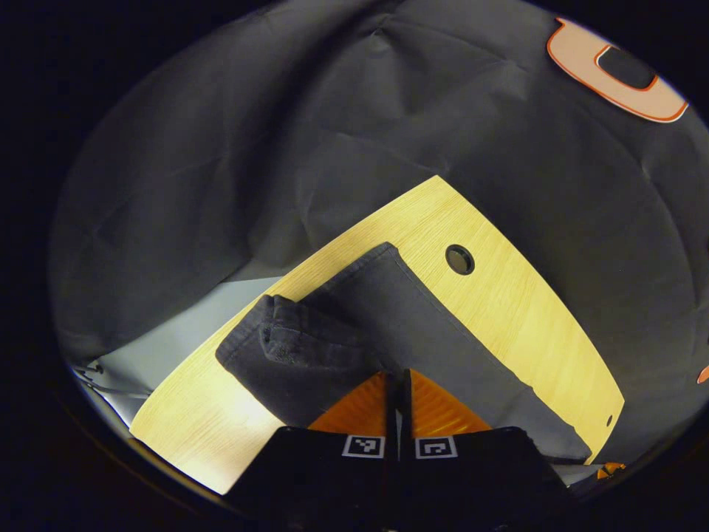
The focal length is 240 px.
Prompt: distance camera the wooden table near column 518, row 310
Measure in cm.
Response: 34.2

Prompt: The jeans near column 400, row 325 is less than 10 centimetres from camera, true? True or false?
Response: false

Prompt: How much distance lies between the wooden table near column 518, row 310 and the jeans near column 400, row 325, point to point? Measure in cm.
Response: 24.3

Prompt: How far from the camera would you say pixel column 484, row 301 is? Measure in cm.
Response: 33.4

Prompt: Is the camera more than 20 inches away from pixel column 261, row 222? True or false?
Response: true

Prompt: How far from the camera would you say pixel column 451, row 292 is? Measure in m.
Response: 0.326

